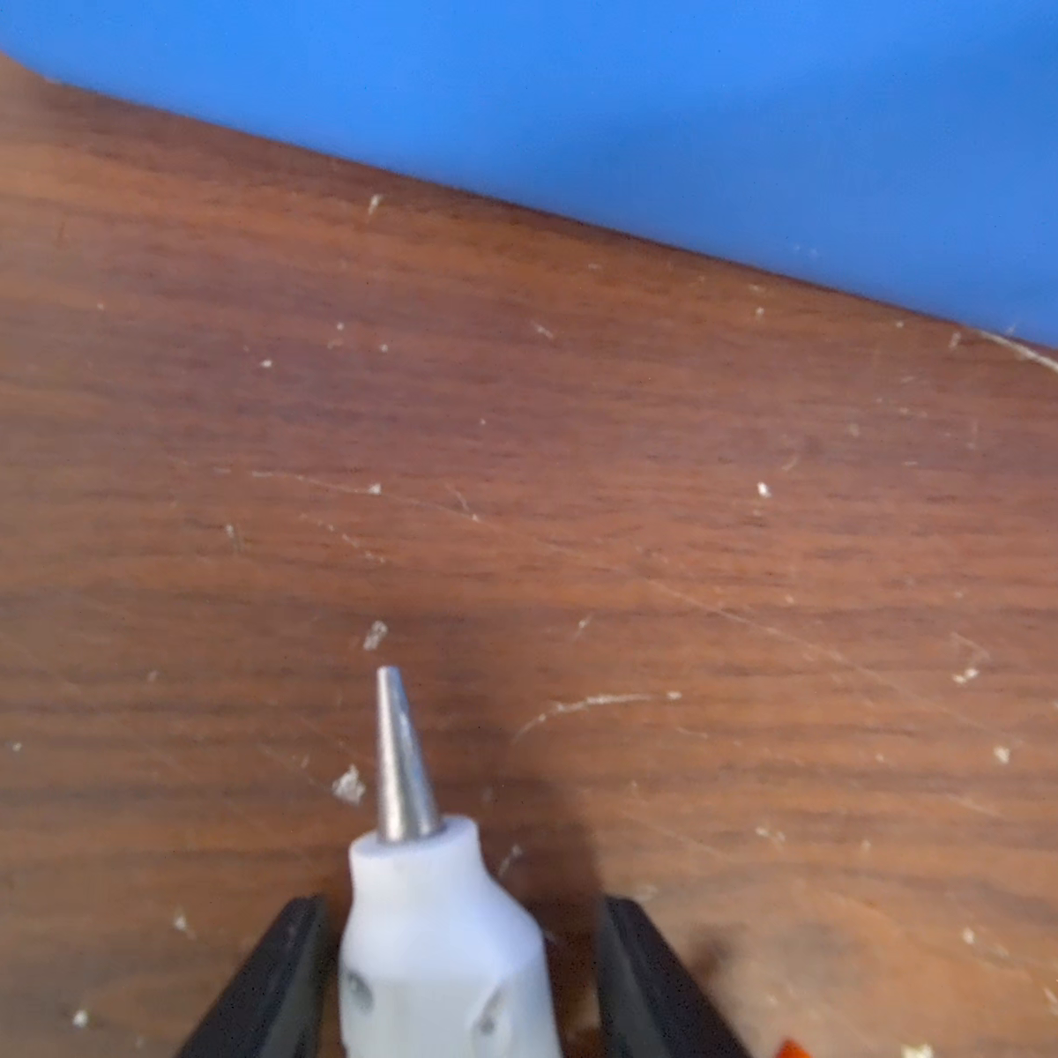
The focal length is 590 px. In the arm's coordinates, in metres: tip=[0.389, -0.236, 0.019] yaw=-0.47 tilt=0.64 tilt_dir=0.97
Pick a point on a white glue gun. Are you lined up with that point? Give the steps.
White glue gun: at (443, 953)
Going straight down, the gripper lands at: (451, 906)
Gap right in the image ~ -0.003 m
Gap up in the image ~ 0.001 m
Image right, in the arm's axes = (cos(yaw), sin(yaw)) = (cos(-0.47), sin(-0.47)) = (0.892, -0.453)
Image up, in the arm's axes = (-sin(yaw), cos(yaw)) = (0.453, 0.892)
Move = gap right * image right + gap up * image up = -0.003 * (0.892, -0.453) + 0.001 * (0.453, 0.892) = (-0.002, 0.002) m
Target = tip + move = (0.389, -0.236) + (-0.002, 0.002) = (0.387, -0.234) m
Distance to move = sqrt((-0.002)**2 + 0.002**2) = 0.003 m
Lined up (within 0.02 m)? 0.003 < 0.02, so yes
